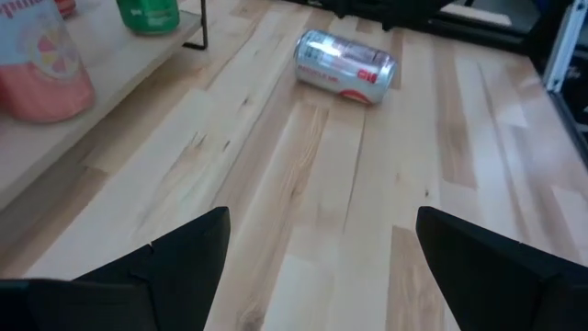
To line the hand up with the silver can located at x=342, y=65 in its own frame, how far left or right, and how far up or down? right by 4.3 centimetres, then up by 4.8 centimetres
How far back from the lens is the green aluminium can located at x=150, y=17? approximately 33.3 centimetres
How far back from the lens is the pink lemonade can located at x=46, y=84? approximately 21.8 centimetres
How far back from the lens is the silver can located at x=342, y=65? approximately 35.6 centimetres
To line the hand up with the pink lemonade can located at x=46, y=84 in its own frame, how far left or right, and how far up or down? left by 19.6 centimetres, then up by 3.9 centimetres
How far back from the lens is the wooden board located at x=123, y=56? approximately 32.0 centimetres
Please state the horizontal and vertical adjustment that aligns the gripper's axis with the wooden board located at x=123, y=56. left by 19.9 centimetres, then up by 5.9 centimetres
